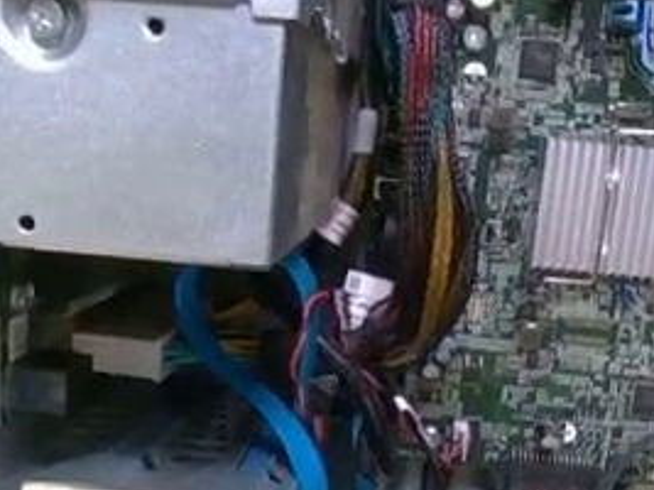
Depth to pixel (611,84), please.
0.308 m

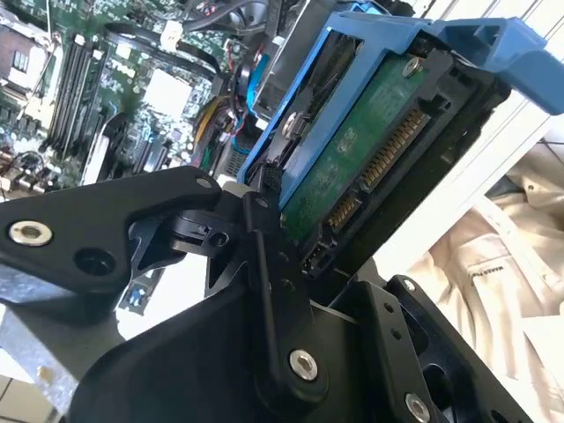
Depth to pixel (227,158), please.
0.335 m

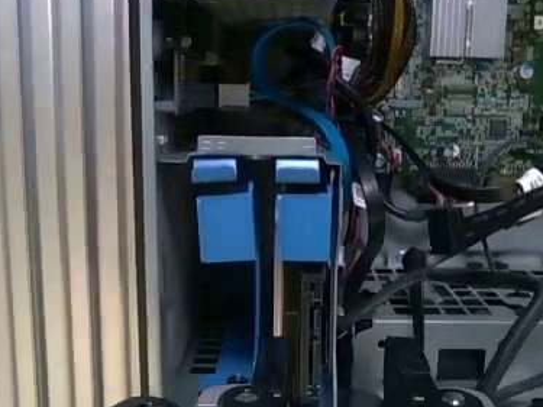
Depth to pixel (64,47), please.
0.359 m

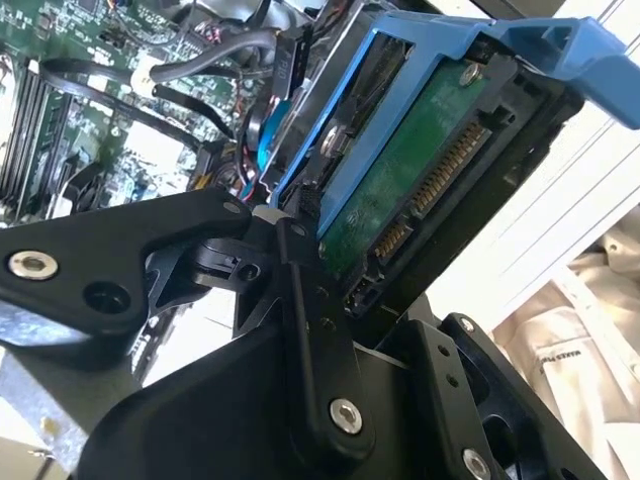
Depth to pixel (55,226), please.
0.071 m

